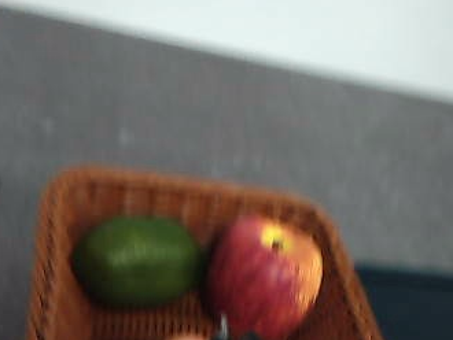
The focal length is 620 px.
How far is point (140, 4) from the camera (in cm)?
68.0
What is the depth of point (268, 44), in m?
0.739
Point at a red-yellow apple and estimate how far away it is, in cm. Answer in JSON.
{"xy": [266, 265], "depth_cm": 36.5}
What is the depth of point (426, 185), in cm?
64.1
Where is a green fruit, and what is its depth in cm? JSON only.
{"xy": [132, 262], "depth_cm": 36.2}
